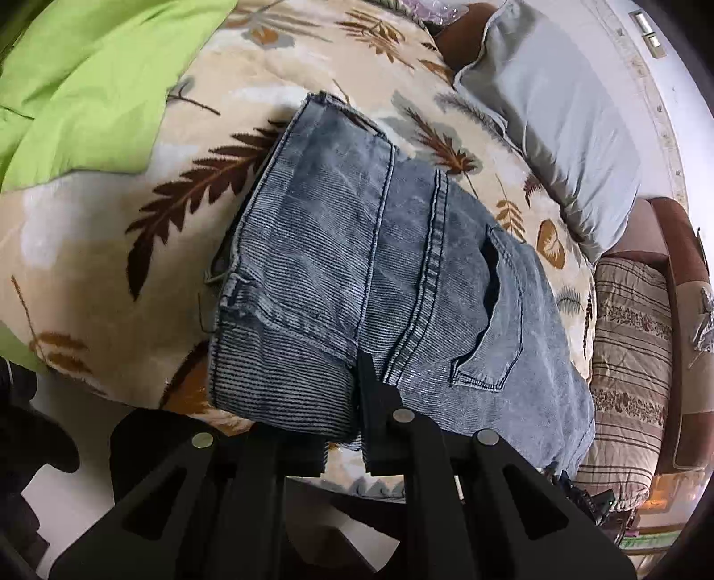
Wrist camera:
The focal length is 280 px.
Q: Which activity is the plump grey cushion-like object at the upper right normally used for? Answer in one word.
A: Sleeping
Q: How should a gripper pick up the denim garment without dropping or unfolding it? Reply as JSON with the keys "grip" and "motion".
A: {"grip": "pinch several layers of the fabric together firmly", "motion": "lift slowly and keep the folds together"}
Q: Which is closer to the camera if you compare the cream blanket @ (x=112, y=223) and the back pocket @ (x=496, y=321)?
A: cream blanket
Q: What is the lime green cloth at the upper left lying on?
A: The leaf-patterned fabric
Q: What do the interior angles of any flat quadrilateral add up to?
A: 360 degrees
